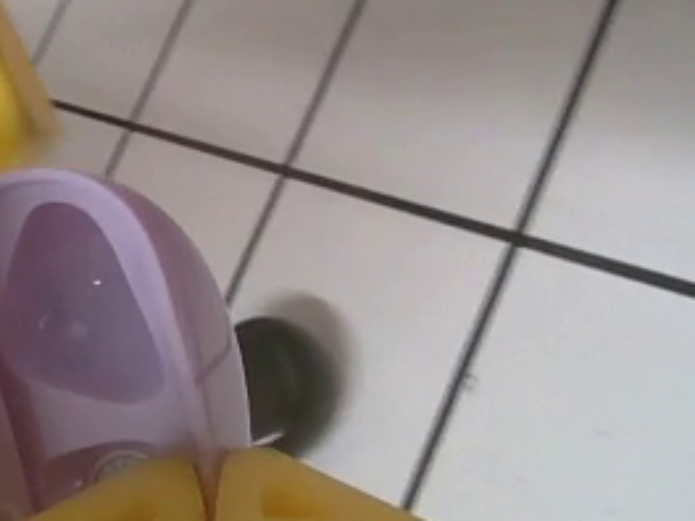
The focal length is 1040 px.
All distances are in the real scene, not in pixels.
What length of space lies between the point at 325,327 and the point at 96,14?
0.768 ft

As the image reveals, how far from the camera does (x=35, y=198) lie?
0.273 ft

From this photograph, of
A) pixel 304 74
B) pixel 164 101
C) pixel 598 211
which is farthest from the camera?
pixel 164 101

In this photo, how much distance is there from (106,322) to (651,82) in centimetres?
25.2

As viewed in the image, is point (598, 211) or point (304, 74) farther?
point (304, 74)

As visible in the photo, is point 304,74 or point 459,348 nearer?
point 459,348

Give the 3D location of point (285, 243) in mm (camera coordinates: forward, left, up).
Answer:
(372, 22, 6)

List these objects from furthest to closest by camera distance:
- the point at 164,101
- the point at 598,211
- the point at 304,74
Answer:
the point at 164,101 > the point at 304,74 > the point at 598,211

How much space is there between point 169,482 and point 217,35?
1.206 feet

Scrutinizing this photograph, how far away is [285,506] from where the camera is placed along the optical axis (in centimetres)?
8.2

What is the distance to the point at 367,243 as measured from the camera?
0.350 metres

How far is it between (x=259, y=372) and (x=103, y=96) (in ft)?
0.628

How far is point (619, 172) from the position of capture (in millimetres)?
306

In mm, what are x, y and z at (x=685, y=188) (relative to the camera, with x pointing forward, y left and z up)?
(294, -89, 20)

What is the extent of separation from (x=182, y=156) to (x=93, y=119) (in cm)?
7.3

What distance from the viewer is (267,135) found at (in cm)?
39.5

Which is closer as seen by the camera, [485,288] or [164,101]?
[485,288]

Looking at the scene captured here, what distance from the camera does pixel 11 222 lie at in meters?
0.084

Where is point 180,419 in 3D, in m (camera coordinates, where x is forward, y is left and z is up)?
(0.088, 0.014, -0.013)

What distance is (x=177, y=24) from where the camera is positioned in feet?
1.482

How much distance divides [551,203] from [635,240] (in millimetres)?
28

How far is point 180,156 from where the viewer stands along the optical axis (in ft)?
1.378

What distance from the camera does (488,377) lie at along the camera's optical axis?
0.310m
